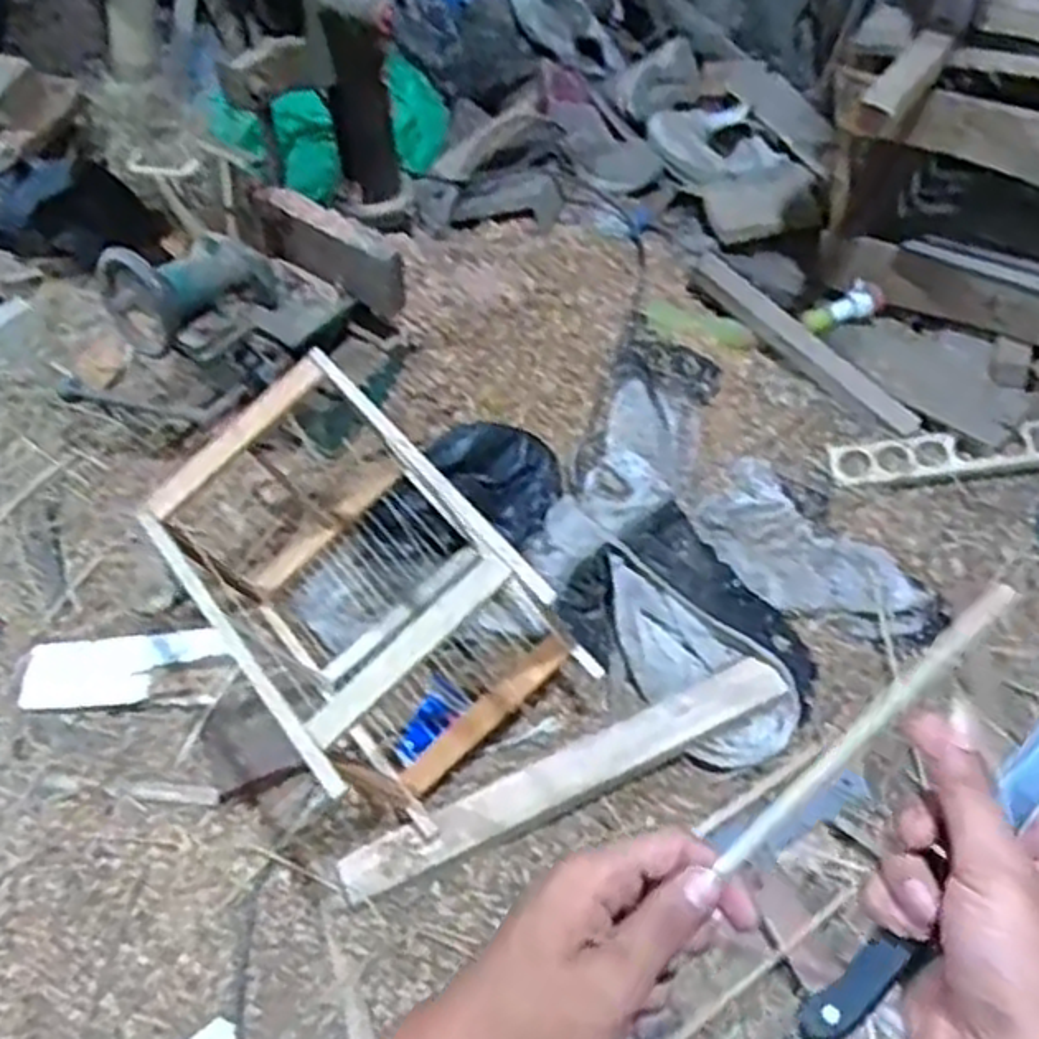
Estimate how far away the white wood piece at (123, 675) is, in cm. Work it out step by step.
Opposite edges: (23, 675), (227, 656)
Real span ≈ 22.0 cm
Span in pixels = √((227 − 23)² + (675 − 656)²) = 205 px
Focal length ≈ 1030 px
Distance from the camera = focal length × real span / span in pixels = 1030 × 22.0 / 205 = 110.5 cm
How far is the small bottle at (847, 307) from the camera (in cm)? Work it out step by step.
Opposite edges: (809, 331), (879, 288)
Real span ≈ 10.9 cm
Span in pixels = √((879 − 809)² + (331 − 288)²) = 82 px
Distance from the camera = focal length × real span / span in pixels = 1030 × 10.9 / 82 = 136.9 cm
